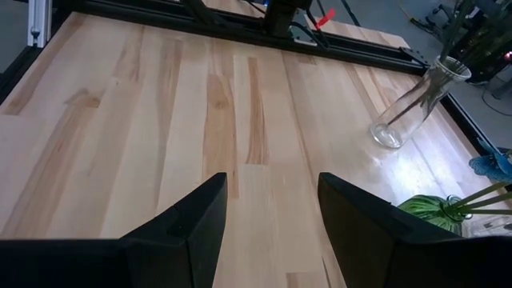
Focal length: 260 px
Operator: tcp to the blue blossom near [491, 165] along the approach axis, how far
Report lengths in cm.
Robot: 6.2 centimetres
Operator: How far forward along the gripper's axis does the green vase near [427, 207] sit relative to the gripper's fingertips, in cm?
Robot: 14.4 centimetres
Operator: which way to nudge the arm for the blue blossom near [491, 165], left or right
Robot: right
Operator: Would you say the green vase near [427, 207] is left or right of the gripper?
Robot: right
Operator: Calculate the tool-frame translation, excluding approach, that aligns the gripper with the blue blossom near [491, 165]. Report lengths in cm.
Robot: right 15.0 centimetres, then down 2.1 centimetres
